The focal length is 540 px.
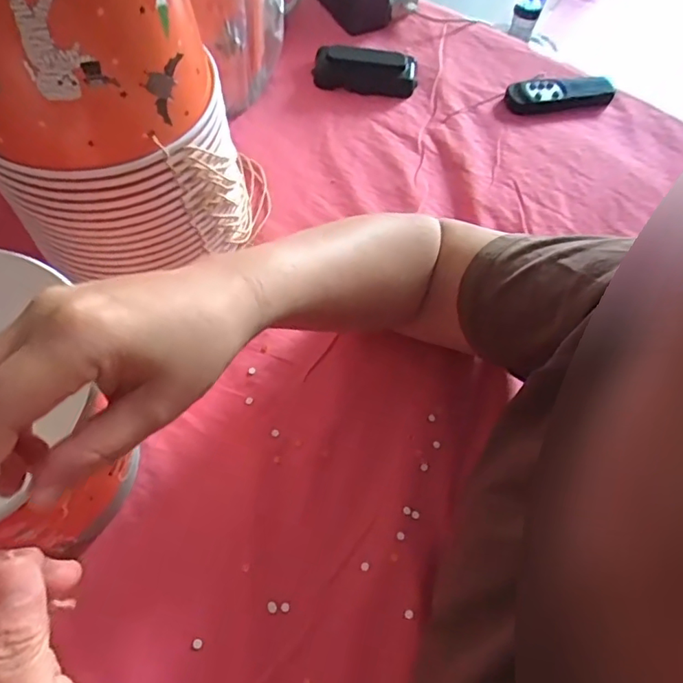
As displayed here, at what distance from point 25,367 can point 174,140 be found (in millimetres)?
197

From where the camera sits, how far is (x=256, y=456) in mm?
379

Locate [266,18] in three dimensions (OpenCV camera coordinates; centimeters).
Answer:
(-7.5, -32.2, 53.6)

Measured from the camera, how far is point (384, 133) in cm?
54.2

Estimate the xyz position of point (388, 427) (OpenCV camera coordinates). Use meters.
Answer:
(0.034, 0.063, 0.392)

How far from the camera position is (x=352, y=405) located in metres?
0.398

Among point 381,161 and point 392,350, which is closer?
point 392,350

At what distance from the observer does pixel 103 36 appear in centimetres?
26.2

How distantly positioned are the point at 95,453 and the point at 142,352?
42 mm

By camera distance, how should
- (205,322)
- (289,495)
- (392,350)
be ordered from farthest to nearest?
(392,350) → (289,495) → (205,322)

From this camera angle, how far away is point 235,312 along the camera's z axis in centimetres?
23.7

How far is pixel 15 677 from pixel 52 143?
0.255m

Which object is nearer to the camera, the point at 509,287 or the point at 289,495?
the point at 509,287

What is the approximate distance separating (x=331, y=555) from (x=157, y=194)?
258 mm

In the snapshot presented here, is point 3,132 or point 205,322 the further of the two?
point 3,132

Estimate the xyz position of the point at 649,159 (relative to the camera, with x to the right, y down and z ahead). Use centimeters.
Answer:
(31.4, -18.6, 54.7)

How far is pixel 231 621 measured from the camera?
1.081 feet

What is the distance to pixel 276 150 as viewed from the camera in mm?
524

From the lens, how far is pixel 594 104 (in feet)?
1.917

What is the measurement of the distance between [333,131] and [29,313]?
41.2 centimetres

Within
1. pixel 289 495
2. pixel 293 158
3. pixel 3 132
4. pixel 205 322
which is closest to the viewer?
pixel 205 322

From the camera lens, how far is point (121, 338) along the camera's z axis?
18.9 centimetres

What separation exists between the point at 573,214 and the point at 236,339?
0.390 m
